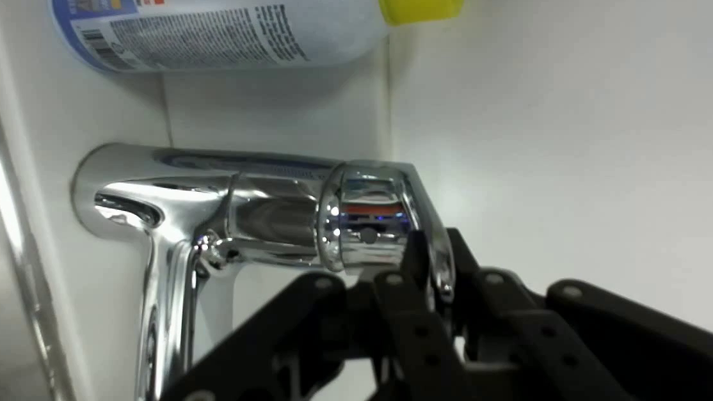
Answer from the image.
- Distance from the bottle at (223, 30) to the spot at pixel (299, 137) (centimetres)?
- 9.0 centimetres
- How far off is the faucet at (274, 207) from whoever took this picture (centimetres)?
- 21.2 centimetres
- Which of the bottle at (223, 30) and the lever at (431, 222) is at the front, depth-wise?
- the lever
